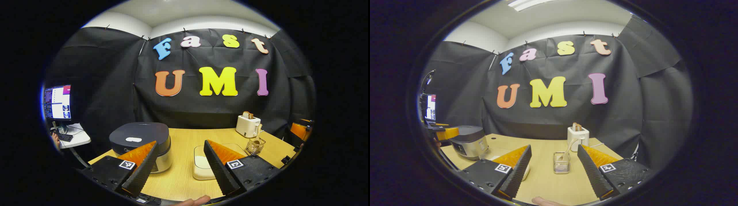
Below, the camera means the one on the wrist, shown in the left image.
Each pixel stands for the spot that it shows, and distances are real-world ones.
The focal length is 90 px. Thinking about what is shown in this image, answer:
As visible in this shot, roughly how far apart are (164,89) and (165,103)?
0.146 metres

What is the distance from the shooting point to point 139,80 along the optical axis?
87.6 centimetres

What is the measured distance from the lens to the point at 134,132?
259 mm

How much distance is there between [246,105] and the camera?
0.631m

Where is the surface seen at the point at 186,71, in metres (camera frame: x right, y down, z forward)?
(0.032, -0.333, 0.778)

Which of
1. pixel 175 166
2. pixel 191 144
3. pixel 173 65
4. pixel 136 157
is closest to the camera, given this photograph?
pixel 136 157

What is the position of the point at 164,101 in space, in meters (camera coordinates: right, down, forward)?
(-0.180, -0.019, 0.827)

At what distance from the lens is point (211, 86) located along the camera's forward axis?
0.710 m

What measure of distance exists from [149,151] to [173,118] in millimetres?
723

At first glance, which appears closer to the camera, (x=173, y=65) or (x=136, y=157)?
(x=136, y=157)

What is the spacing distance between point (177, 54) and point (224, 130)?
933mm

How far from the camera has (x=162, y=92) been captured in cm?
83.4

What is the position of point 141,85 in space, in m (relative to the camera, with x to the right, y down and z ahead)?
(-0.445, -0.226, 0.870)

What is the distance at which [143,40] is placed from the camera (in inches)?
34.76

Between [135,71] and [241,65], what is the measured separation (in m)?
1.098

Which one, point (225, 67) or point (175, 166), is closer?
point (175, 166)

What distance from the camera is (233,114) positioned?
682mm

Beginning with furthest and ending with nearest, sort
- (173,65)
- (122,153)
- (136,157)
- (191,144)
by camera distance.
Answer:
(173,65)
(191,144)
(122,153)
(136,157)

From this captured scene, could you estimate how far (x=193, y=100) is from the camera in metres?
0.763

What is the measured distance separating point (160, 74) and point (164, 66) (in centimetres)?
11.5

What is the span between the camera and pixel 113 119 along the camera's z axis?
714 millimetres

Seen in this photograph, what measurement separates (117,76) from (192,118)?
0.899 m

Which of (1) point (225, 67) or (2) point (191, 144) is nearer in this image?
(2) point (191, 144)
